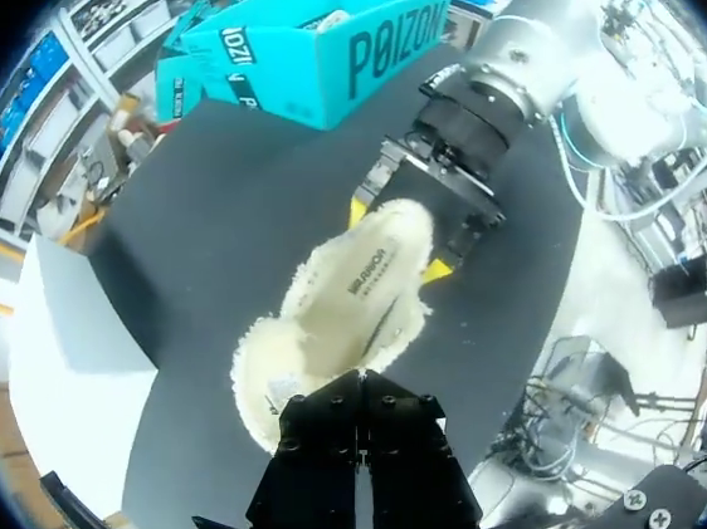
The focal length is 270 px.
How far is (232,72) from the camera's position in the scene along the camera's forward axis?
261 mm

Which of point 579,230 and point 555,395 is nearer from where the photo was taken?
point 579,230

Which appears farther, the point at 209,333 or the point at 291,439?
the point at 209,333

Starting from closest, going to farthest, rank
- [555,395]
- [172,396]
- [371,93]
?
[172,396] → [371,93] → [555,395]

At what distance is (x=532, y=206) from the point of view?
12.26 inches

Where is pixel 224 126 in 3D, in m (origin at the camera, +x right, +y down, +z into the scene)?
(-0.199, -0.216, 0.337)

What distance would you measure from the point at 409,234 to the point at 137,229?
372 mm

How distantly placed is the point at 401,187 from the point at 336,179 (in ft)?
0.336

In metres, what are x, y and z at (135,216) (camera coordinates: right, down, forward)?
(-0.331, -0.077, 0.298)

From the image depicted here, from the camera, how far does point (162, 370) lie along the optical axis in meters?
0.242

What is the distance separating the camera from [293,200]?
301 mm

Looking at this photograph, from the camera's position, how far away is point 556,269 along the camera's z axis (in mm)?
287

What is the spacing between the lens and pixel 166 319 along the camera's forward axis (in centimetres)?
26.0

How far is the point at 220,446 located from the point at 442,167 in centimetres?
37.0

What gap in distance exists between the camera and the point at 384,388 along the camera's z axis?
0.308ft

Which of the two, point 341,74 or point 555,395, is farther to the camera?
point 555,395

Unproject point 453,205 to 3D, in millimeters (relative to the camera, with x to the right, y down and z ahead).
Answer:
(88, -53, 220)

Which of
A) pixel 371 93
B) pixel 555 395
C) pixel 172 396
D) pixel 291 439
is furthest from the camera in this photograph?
pixel 555 395

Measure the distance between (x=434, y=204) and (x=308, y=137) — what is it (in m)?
0.204

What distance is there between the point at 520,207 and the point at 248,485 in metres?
0.494

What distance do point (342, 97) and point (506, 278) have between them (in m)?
0.309

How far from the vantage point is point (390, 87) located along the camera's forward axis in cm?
36.4

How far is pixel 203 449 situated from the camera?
0.218 m
